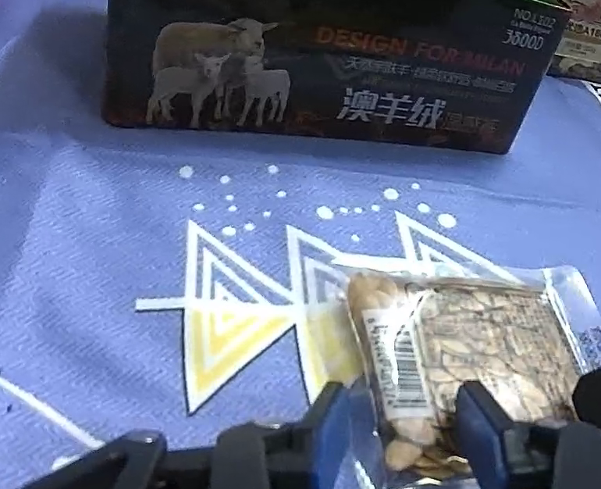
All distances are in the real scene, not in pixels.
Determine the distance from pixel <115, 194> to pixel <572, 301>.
Best guess: 17.8 centimetres.
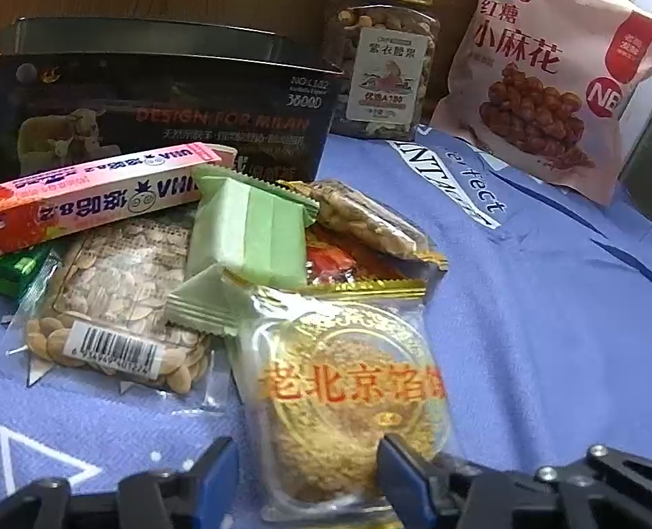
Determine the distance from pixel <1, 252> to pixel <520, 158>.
Best guess: 47.2 centimetres.
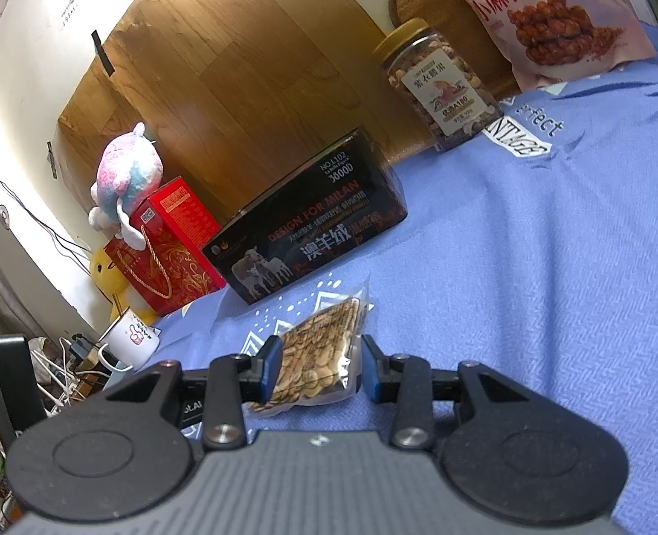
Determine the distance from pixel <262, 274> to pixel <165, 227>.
Best guess: 24.3 centimetres.
